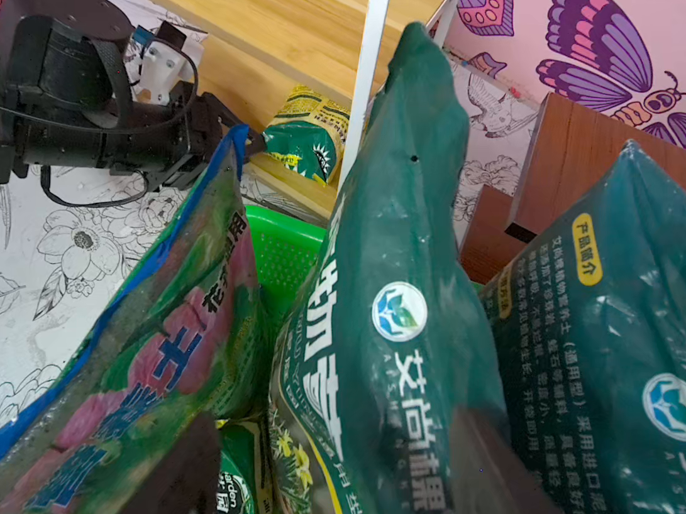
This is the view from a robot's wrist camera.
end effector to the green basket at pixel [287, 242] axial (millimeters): 270
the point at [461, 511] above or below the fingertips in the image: below
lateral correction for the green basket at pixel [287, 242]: left
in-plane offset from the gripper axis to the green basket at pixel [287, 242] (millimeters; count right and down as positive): (-49, 123)
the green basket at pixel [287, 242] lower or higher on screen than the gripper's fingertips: higher
